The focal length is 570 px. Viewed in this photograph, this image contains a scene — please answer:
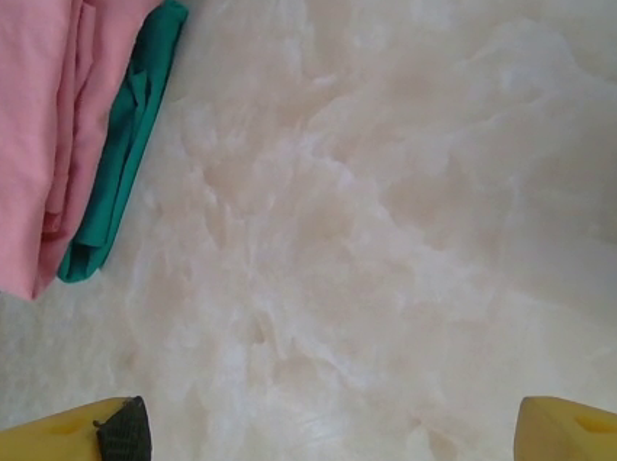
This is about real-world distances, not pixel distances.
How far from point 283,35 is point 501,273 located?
0.16 meters

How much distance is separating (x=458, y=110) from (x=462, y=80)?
0.01 meters

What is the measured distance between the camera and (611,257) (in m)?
0.14

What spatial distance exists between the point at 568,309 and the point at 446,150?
2.52 inches

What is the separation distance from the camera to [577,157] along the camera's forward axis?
0.15 metres

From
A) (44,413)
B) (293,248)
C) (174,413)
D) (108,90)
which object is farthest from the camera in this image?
(44,413)

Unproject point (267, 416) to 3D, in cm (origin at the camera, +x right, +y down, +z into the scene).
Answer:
(-1.5, 7.1, 22.0)

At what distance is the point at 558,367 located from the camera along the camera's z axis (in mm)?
141

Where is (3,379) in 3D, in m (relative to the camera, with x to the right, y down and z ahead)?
(-0.245, 0.119, 0.469)

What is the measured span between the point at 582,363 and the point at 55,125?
28.3 cm

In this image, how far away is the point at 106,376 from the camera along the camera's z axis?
1.080ft

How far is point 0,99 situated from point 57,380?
185mm

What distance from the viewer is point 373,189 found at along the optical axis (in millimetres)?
202

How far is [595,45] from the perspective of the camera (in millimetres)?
150

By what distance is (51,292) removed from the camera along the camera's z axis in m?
0.43

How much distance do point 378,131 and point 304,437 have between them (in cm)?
11.2

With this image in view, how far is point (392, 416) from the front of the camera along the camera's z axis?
0.577 ft

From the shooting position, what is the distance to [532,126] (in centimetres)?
16.0

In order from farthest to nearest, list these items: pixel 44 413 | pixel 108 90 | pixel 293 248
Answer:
pixel 44 413
pixel 108 90
pixel 293 248

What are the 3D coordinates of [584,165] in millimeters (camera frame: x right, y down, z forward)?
(72, -17, 146)

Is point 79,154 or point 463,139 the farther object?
point 79,154

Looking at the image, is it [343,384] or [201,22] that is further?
[201,22]

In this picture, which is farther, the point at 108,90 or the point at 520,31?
the point at 108,90
